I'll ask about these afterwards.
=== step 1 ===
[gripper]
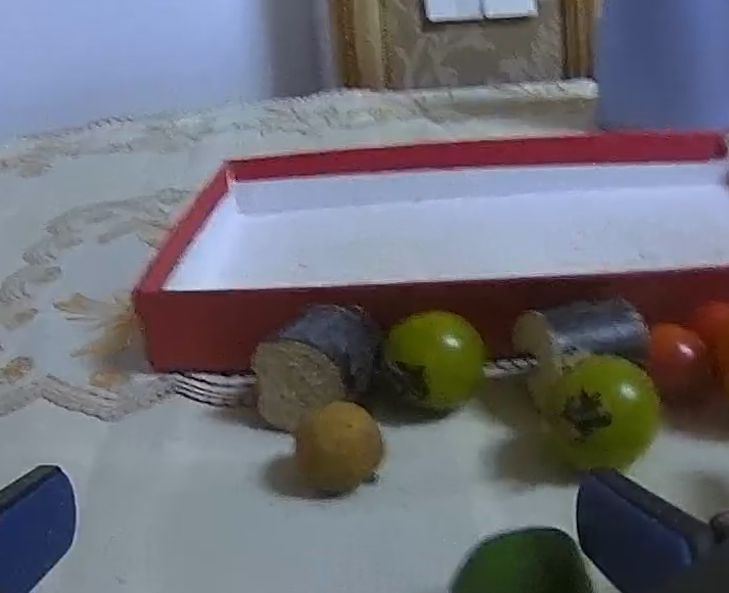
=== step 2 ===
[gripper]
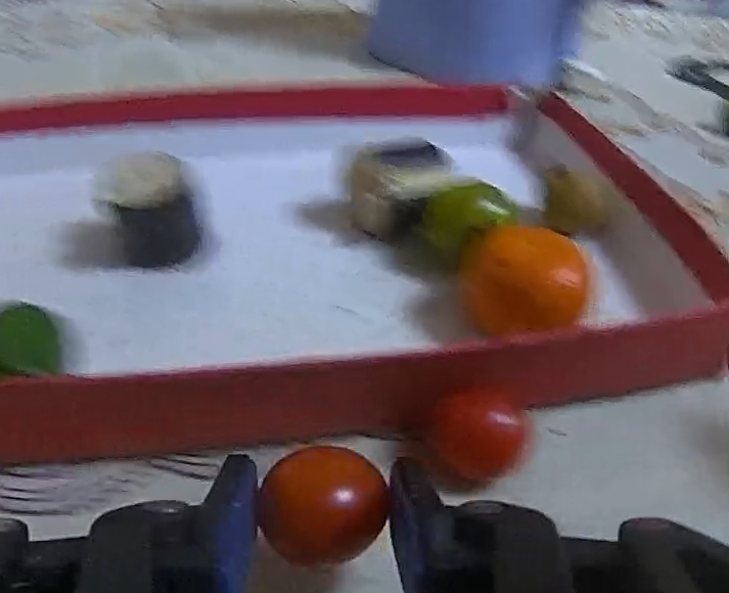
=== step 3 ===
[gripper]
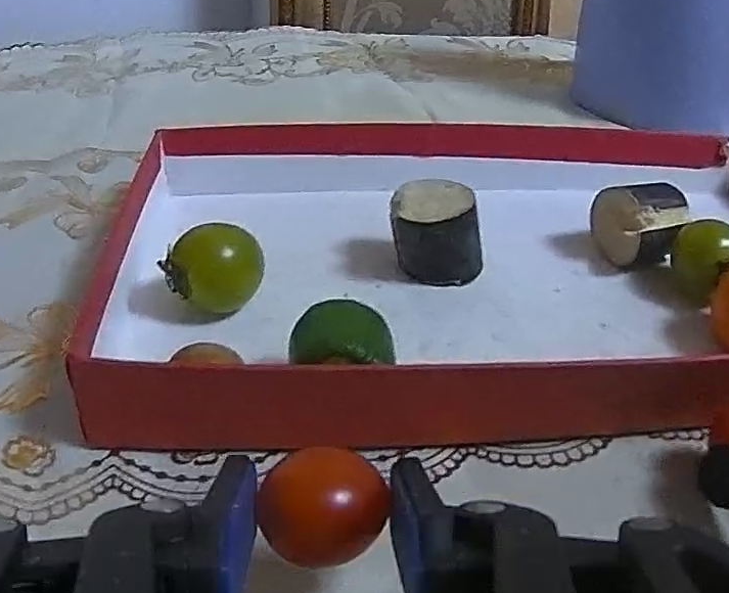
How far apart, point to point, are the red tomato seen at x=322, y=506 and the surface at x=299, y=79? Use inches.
around 17.9 inches

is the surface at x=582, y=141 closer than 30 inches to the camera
yes

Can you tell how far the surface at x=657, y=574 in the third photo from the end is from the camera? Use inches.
around 4.1 inches

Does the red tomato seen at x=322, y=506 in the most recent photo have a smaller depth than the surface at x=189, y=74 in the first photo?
yes

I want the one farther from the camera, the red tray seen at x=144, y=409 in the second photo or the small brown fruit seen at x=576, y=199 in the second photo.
the small brown fruit

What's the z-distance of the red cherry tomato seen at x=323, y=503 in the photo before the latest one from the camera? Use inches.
around 5.2 inches

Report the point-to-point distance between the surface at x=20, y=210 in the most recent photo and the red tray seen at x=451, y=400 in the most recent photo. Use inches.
around 9.6 inches

